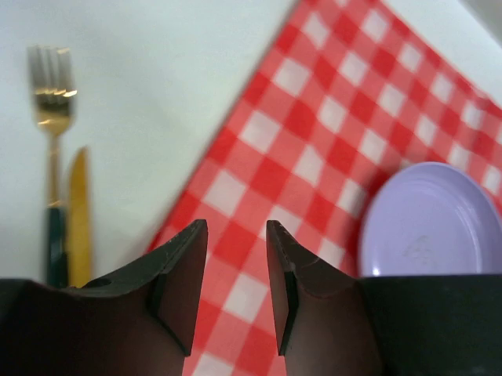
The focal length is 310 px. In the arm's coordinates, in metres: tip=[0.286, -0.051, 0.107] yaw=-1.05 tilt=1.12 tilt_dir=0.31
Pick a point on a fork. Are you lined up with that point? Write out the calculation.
Fork: pixel (52, 102)
Spot straight below the gripper: (197, 235)
Gap right in the picture ~ -0.107 m
Gap up in the picture ~ 0.091 m
Picture right, in the arm's axes = (cos(yaw), sin(yaw)) = (cos(-1.05), sin(-1.05)) = (0.498, -0.867)
Picture up, in the arm's axes = (-sin(yaw), cos(yaw)) = (0.867, 0.498)
Move = gap right * picture right + gap up * picture up = -0.107 * (0.498, -0.867) + 0.091 * (0.867, 0.498) = (0.026, 0.138) m
New position = tip + move = (0.286, -0.051) + (0.026, 0.138) = (0.312, 0.087) m
Length of the move = sqrt(0.026**2 + 0.138**2) = 0.140 m
Lined up (within 0.02 m)? 0.140 >= 0.02, so no
